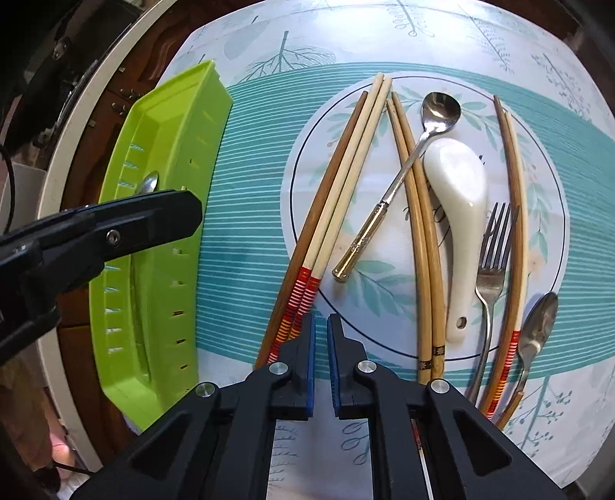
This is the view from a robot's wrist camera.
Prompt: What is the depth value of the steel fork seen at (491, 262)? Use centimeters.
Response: It's roughly 10.9 centimeters from the lens.

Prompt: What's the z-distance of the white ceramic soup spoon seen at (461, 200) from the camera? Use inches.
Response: Around 3.9 inches.

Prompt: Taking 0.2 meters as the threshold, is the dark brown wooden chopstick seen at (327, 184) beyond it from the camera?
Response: no

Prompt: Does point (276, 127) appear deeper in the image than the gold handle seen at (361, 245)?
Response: yes

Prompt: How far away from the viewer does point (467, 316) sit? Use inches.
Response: About 4.3 inches from the camera.

